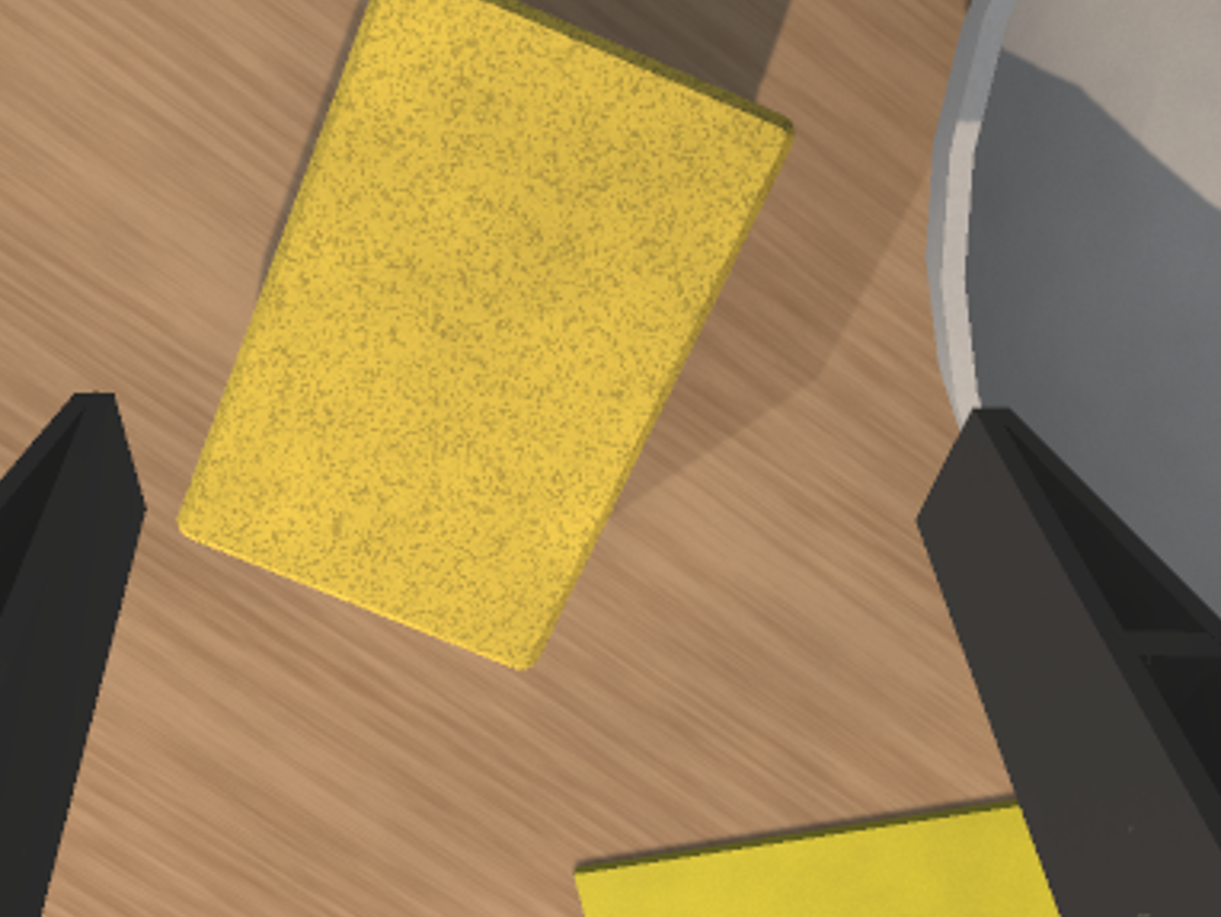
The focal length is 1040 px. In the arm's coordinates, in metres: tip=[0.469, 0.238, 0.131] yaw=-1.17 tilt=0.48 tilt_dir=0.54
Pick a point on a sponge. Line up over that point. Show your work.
Sponge: pixel (477, 311)
Going straight down, the gripper lands at: (535, 303)
Offset right in the picture ≈ -0.009 m
Offset up in the picture ≈ -0.001 m
Picture right, in the arm's axes = (cos(yaw), sin(yaw)) = (cos(-1.17), sin(-1.17)) = (0.390, -0.921)
Picture up, in the arm's axes = (-sin(yaw), cos(yaw)) = (0.921, 0.390)
Move = offset right · picture right + offset up · picture up = -0.009 · (0.390, -0.921) + (-0.001) · (0.921, 0.390) = (-0.004, 0.008) m
Goal = tip + move = (0.469, 0.238) + (-0.004, 0.008) = (0.465, 0.246) m
Length of the move = √((-0.004)² + 0.008²) = 0.009 m
Lined up to begin with (within 0.02 m)? 0.009 < 0.02, so yes
